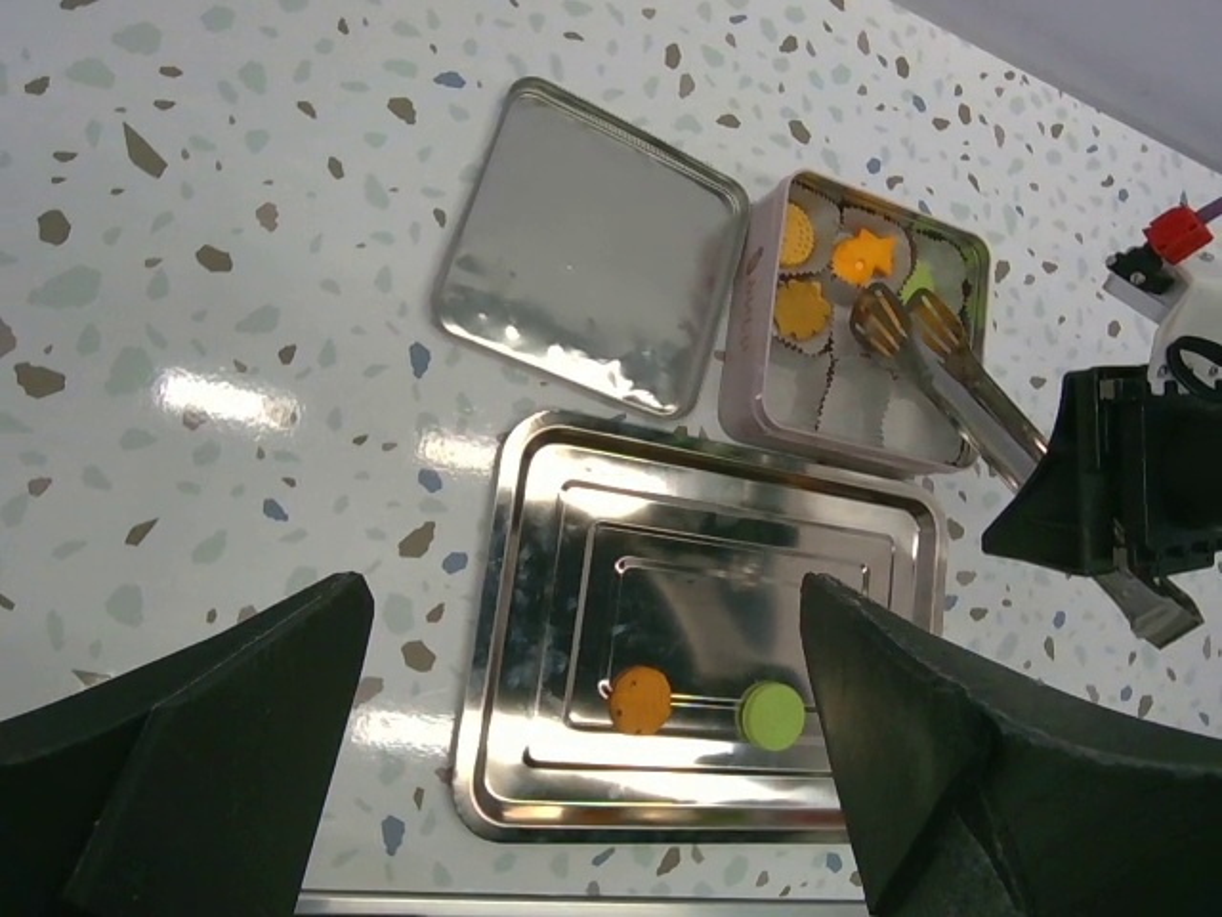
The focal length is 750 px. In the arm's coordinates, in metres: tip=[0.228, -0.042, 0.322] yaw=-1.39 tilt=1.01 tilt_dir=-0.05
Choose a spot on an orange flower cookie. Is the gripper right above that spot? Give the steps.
Orange flower cookie: at (804, 314)
Spot straight below the gripper: (421, 568)
Error right in the image: about 0.250 m
Error up in the image: about 0.175 m
Image right, in the arm's axes = (cos(yaw), sin(yaw)) = (cos(-1.39), sin(-1.39)) = (0.180, -0.984)
Image up, in the arm's axes = (-sin(yaw), cos(yaw)) = (0.984, 0.180)
Move = error right * image right + error up * image up = 0.250 * (0.180, -0.984) + 0.175 * (0.984, 0.180) = (0.217, -0.214) m
Target = tip + move = (0.228, -0.042) + (0.217, -0.214) = (0.445, -0.256) m
Length of the move = sqrt(0.217^2 + (-0.214)^2) = 0.305 m
Lined up (within 0.02 m)? 0.305 >= 0.02, so no
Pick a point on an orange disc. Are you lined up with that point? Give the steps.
Orange disc: at (638, 702)
Spot straight below the gripper: (421, 568)
Error right in the image: about 0.135 m
Error up in the image: about -0.083 m
Image right, in the arm's axes = (cos(yaw), sin(yaw)) = (cos(-1.39), sin(-1.39)) = (0.180, -0.984)
Image up, in the arm's axes = (-sin(yaw), cos(yaw)) = (0.984, 0.180)
Move = error right * image right + error up * image up = 0.135 * (0.180, -0.984) + (-0.083) * (0.984, 0.180) = (-0.057, -0.148) m
Target = tip + move = (0.228, -0.042) + (-0.057, -0.148) = (0.171, -0.190) m
Length of the move = sqrt((-0.057)^2 + (-0.148)^2) = 0.159 m
Lined up (within 0.02 m)? 0.159 >= 0.02, so no
